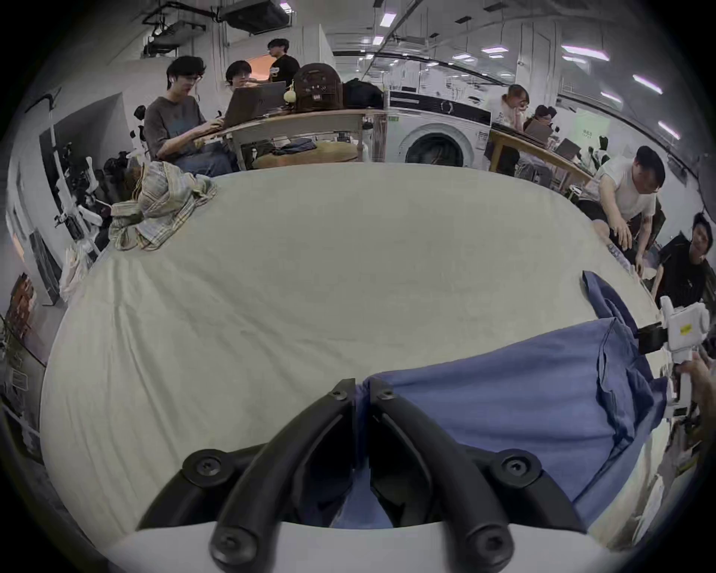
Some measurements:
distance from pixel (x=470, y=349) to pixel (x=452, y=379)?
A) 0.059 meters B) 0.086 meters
A
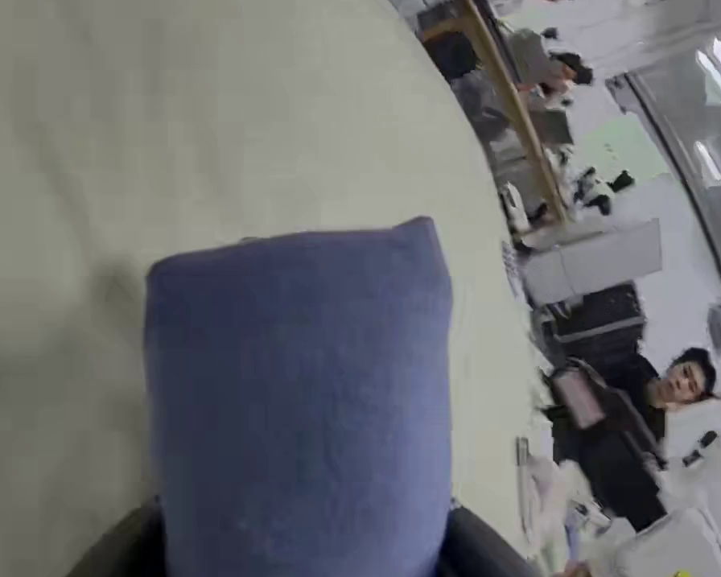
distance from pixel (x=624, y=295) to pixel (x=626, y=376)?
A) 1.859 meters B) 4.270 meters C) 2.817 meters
B
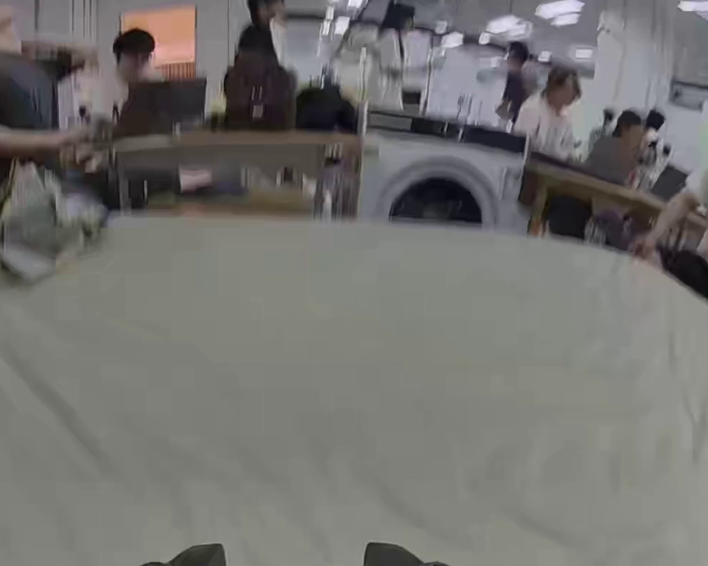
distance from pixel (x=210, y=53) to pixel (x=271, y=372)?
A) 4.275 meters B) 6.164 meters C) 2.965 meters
B
